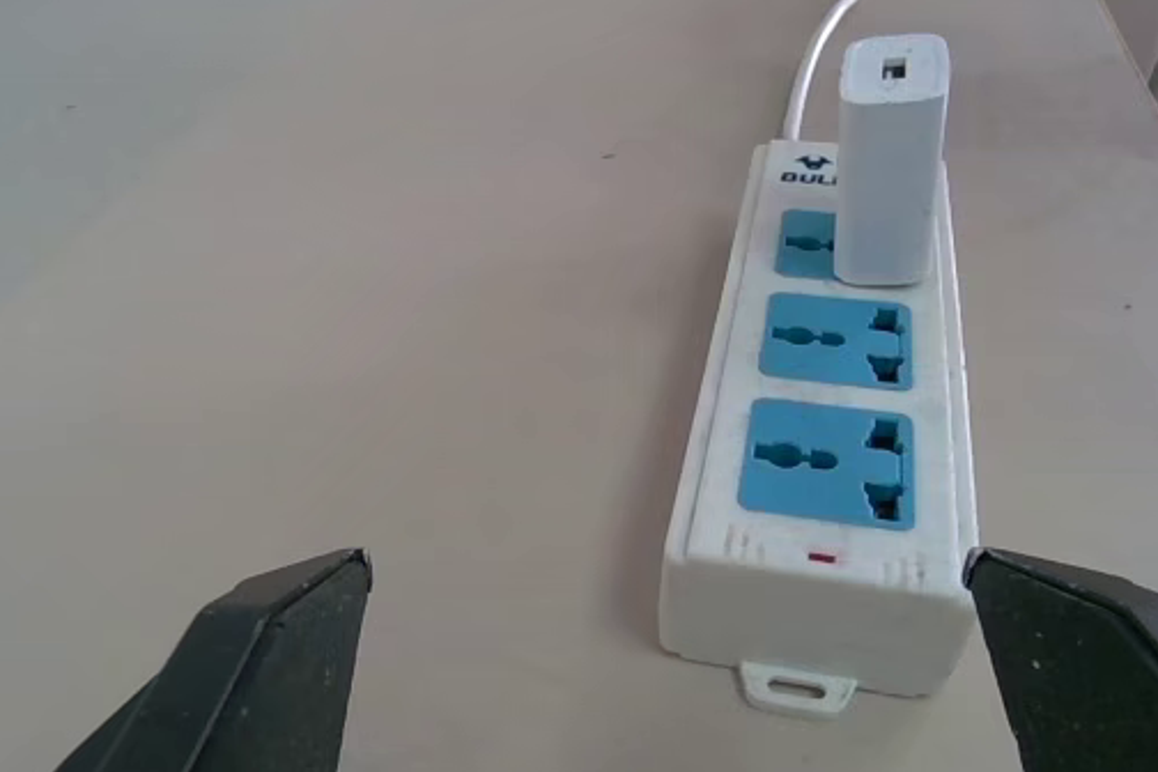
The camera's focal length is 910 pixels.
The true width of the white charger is 2 centimeters.
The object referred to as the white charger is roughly 5 centimeters long.
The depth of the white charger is 19 centimeters.
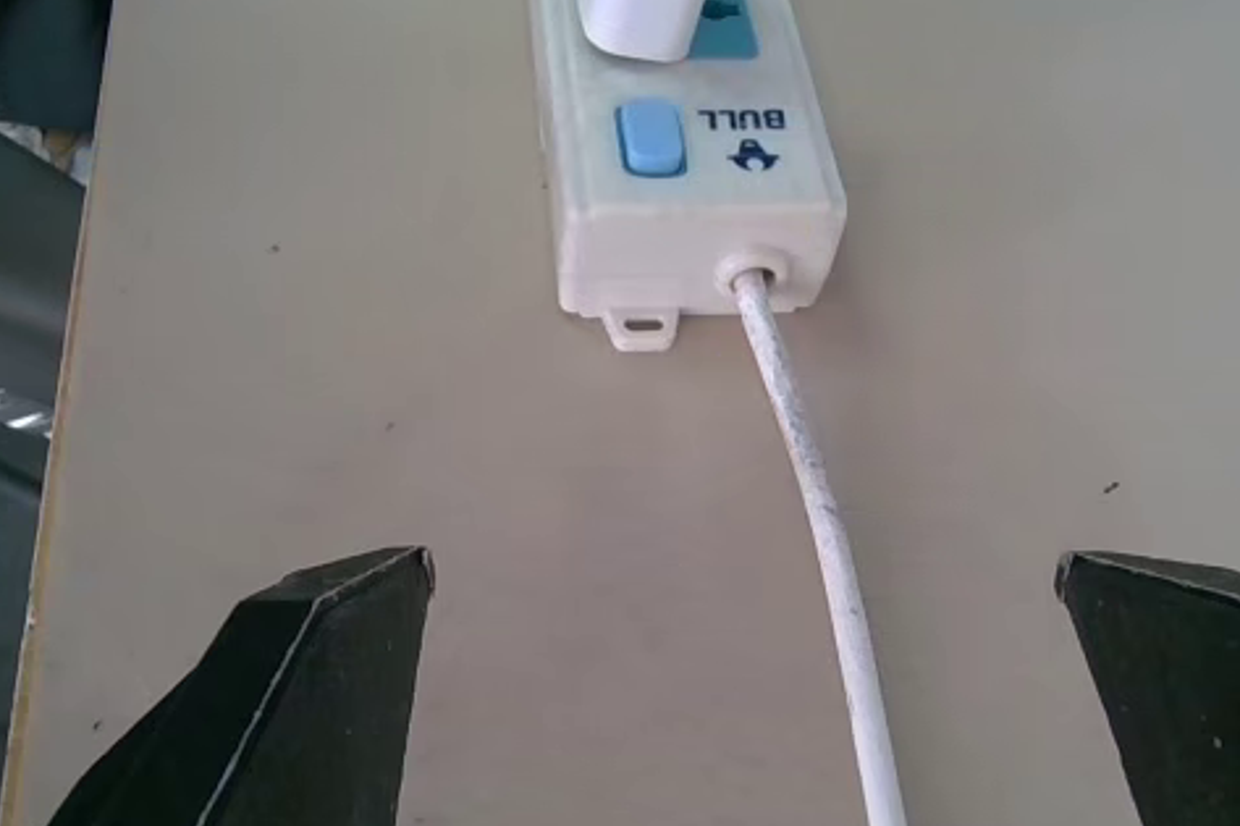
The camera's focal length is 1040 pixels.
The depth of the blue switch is 20 centimeters.
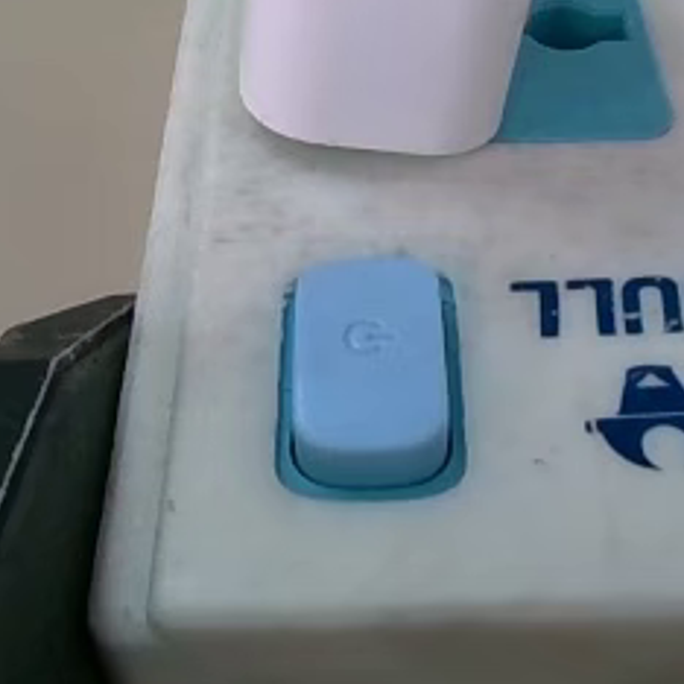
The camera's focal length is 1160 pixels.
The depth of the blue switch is 8 centimeters.
